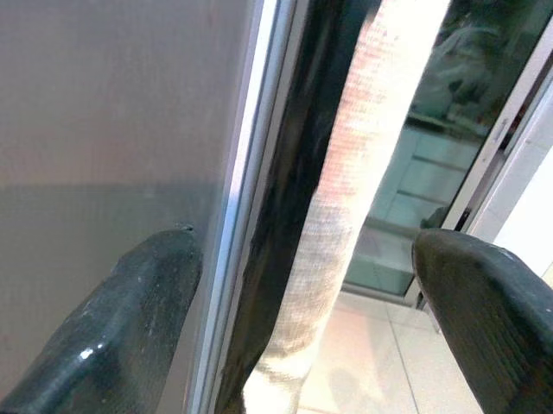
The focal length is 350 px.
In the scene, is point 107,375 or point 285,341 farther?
point 285,341

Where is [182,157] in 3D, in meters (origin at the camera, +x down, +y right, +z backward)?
(-0.014, -0.027, -0.100)

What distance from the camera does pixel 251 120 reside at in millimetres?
87

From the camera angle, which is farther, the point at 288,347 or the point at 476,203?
the point at 476,203

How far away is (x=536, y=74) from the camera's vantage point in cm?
105.4

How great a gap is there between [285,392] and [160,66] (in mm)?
123

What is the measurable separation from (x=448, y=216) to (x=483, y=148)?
26.1cm

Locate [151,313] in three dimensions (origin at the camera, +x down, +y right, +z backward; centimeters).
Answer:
(2.0, -2.4, -6.7)

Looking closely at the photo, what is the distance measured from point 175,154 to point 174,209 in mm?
18

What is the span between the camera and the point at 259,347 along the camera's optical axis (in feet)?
0.375

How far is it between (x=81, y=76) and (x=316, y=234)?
75mm

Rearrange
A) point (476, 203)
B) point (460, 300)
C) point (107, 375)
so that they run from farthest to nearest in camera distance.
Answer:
point (476, 203) > point (460, 300) > point (107, 375)

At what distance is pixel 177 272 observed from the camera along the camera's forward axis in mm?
81

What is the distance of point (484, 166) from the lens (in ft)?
3.858

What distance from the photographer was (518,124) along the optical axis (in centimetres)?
112.1

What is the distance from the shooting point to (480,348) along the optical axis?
0.070 m

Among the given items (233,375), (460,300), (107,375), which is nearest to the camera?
(107,375)

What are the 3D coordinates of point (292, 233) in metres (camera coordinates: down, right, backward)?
(0.007, 0.004, -0.096)

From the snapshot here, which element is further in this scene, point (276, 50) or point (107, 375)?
point (276, 50)

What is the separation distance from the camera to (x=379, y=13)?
0.077m

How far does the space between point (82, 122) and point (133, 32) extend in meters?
0.028

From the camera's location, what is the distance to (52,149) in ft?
0.322

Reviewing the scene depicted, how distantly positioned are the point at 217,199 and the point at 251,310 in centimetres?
3.6
